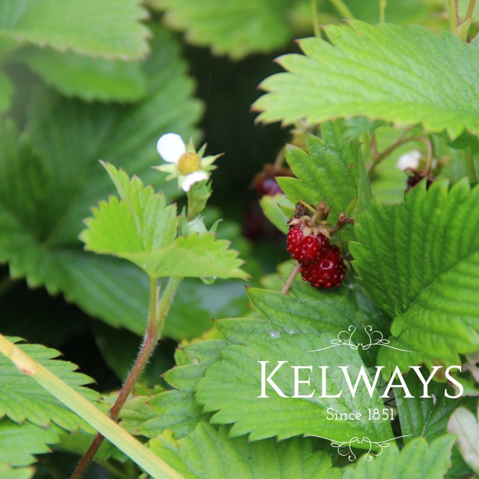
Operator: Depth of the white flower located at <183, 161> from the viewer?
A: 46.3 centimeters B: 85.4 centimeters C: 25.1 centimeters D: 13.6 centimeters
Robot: C: 25.1 centimeters
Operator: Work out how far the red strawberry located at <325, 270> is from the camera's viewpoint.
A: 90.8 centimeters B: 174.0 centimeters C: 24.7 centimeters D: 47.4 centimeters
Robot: C: 24.7 centimeters
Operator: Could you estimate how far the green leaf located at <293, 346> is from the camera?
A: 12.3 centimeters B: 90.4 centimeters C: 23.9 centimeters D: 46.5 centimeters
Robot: C: 23.9 centimeters
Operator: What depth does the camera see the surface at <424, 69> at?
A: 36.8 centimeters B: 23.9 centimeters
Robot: B: 23.9 centimeters
